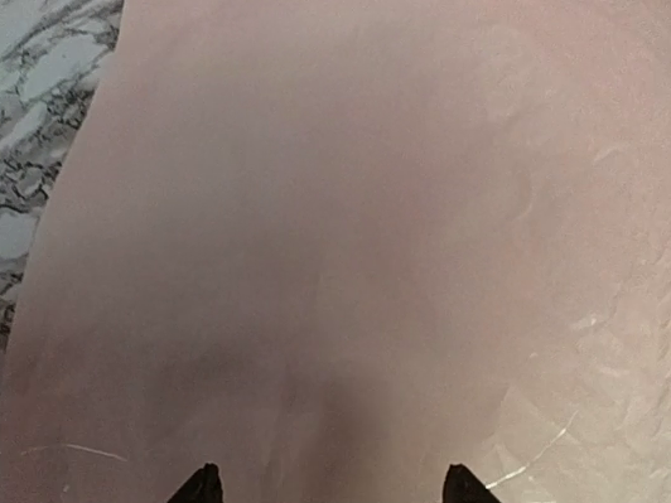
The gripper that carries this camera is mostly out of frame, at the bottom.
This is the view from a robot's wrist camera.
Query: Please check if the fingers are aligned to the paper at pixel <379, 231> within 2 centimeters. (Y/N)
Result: N
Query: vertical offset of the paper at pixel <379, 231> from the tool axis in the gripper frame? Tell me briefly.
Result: It's 4 centimeters up in the gripper's frame.
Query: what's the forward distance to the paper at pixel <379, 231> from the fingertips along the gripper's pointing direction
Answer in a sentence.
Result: Ignoring sideways offset, the paper at pixel <379, 231> is ahead of the fingertips along the gripper's axis by 8 centimeters.
